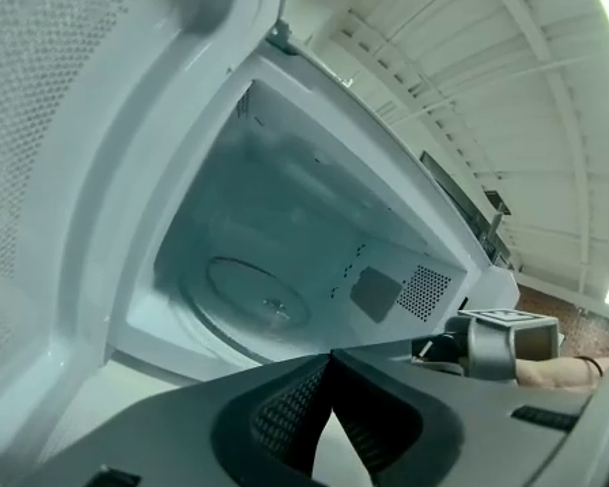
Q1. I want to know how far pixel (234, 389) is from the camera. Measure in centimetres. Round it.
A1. 6 cm

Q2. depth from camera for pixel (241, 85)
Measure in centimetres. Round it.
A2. 10 cm

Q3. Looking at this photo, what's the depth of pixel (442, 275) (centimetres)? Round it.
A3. 23 cm

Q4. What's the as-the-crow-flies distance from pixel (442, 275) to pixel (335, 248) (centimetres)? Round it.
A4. 23 cm

